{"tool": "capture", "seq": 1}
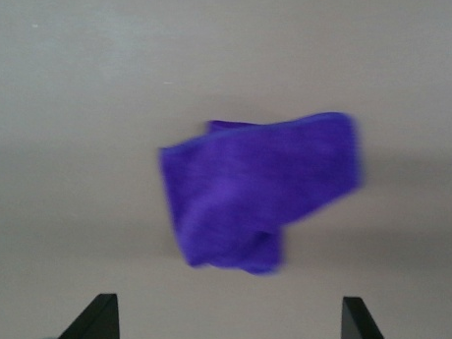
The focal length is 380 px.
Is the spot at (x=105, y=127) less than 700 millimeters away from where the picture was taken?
yes
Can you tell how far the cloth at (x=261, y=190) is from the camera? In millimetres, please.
I'd estimate 327 millimeters.
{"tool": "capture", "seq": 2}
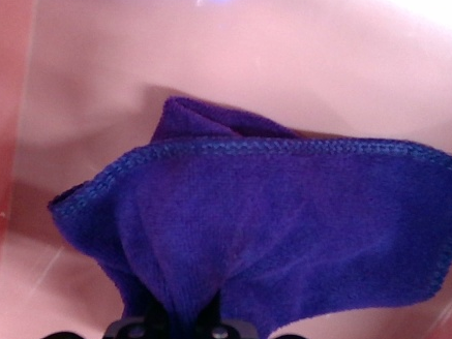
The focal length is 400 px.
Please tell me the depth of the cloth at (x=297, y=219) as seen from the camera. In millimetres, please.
Its depth is about 162 millimeters.
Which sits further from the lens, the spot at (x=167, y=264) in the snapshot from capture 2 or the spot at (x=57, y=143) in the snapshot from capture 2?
Probably the spot at (x=57, y=143) in the snapshot from capture 2.
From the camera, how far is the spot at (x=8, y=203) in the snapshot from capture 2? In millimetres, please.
It's about 181 millimeters away.
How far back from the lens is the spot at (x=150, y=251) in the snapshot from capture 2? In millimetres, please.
Around 145 millimeters.
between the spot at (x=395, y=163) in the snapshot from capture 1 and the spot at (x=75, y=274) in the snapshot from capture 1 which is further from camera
Looks like the spot at (x=75, y=274) in the snapshot from capture 1.
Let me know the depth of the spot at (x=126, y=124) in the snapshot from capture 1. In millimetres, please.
Roughly 356 millimeters.
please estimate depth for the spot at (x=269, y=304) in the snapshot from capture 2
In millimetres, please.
Approximately 165 millimeters.
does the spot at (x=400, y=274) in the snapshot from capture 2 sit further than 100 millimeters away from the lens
yes
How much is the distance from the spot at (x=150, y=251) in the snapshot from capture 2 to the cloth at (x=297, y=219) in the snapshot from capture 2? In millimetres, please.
About 59 millimeters apart.
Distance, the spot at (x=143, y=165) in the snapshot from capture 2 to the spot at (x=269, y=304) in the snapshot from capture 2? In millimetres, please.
The distance is about 76 millimeters.
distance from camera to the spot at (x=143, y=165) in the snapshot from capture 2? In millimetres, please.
Estimated at 156 millimeters.
